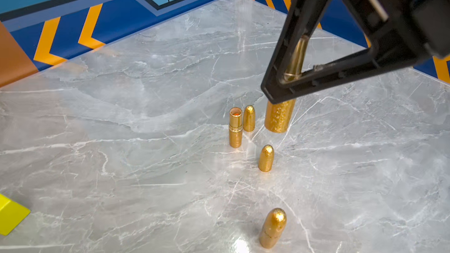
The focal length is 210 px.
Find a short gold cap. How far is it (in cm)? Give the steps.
Position in the image: (266, 158)
Opposite edges: (263, 172), (269, 144)
Size in the image = √((269 − 263)² + (172 − 144)²) = 29 px
Actual size ≈ 3.9 cm
Depth = focal length × actual size ÷ size in the image = 210 × 3.9 ÷ 29 = 28.2 cm
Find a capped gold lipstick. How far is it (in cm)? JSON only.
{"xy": [273, 228], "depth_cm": 18.9}
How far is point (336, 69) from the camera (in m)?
0.122
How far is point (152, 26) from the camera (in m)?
0.503
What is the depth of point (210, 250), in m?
0.231
